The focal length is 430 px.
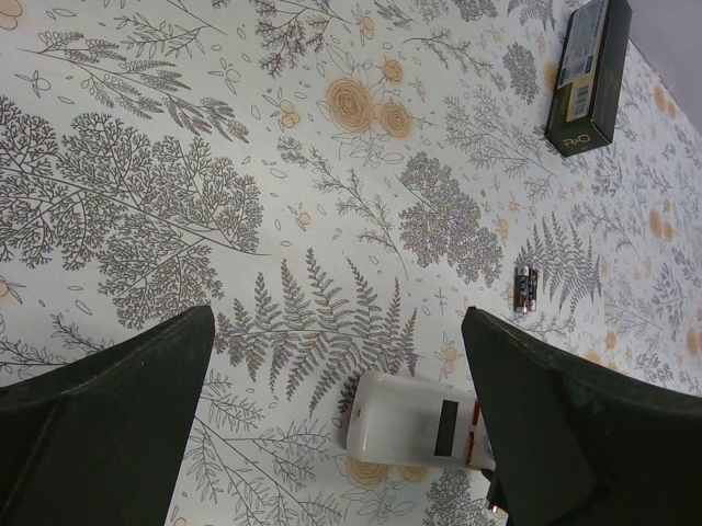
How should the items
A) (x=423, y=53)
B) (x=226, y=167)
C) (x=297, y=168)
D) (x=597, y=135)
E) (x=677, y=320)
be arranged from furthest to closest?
(x=677, y=320), (x=597, y=135), (x=423, y=53), (x=297, y=168), (x=226, y=167)

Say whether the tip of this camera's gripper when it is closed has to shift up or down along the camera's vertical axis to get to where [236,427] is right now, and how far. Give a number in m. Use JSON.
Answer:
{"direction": "down", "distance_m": 0.070}

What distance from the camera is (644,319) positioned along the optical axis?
0.523m

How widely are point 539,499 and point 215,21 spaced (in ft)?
0.911

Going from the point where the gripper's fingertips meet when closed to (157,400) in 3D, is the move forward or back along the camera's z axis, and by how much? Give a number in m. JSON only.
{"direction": "back", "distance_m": 0.044}

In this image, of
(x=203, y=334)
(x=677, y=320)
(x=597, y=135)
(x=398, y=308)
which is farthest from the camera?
(x=677, y=320)

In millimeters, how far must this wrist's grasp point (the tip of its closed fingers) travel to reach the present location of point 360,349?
140

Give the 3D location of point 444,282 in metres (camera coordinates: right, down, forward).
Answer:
(0.079, 0.012, 0.334)

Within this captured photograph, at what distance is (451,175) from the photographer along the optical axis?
351 millimetres

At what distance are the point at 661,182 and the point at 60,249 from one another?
71.2 cm

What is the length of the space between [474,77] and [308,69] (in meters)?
0.176

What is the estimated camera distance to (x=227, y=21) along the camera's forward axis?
255 millimetres

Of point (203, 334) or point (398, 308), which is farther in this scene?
point (398, 308)

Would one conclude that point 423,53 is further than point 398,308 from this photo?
Yes

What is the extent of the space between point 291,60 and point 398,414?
0.238 meters

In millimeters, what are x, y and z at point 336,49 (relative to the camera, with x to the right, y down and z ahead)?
(-4, -152, 299)

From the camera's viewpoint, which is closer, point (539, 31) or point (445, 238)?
point (445, 238)

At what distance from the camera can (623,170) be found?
0.531 meters

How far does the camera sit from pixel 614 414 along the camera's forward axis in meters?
0.067

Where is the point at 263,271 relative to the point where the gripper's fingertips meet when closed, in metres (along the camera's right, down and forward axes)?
(-0.045, -0.015, 0.103)

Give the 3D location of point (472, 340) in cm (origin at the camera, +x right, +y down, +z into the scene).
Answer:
(4.3, 2.4, 14.2)

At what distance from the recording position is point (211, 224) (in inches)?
9.35

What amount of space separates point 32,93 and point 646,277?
2.081ft

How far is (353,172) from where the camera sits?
29.6 cm

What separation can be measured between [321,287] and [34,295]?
0.491 feet

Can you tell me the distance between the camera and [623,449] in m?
0.065

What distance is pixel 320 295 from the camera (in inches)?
10.70
